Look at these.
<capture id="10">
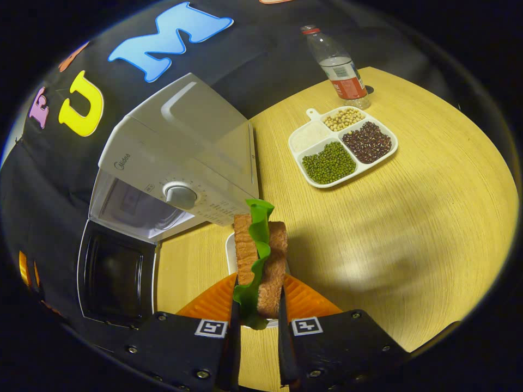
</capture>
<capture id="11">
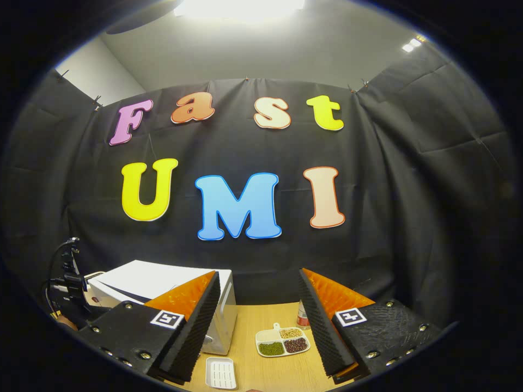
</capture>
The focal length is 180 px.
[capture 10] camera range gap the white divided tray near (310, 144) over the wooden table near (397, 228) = 0.120 m.
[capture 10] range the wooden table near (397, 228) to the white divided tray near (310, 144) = 0.197 m.
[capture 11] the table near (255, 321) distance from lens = 0.474 m.
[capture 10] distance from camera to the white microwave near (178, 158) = 0.163 m.
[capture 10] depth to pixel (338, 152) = 0.227 m.
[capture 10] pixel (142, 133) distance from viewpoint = 0.130 m.
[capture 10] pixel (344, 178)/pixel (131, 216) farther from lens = Pixel (131, 216).
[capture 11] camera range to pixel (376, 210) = 0.713 m.
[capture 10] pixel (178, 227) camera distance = 0.364 m.
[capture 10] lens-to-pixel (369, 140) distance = 0.205 m.
